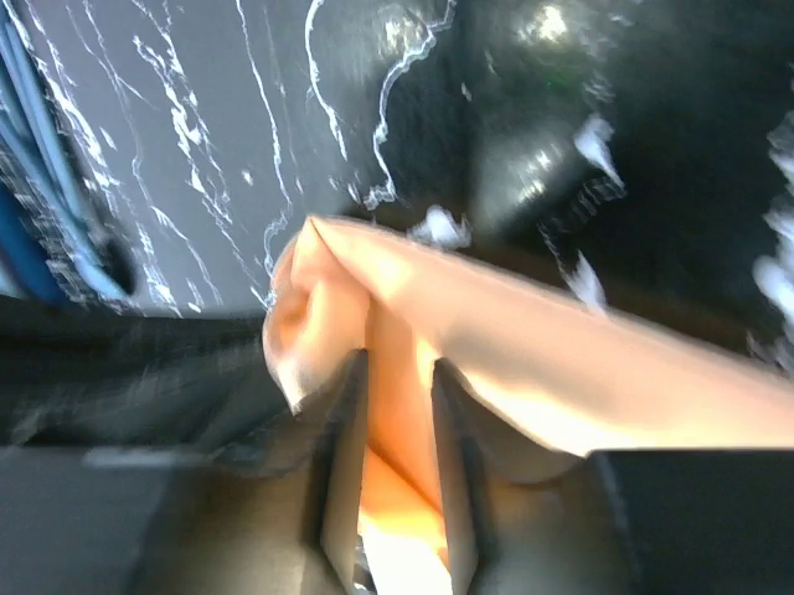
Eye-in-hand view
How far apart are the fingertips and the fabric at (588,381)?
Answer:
Looks like 56 mm.
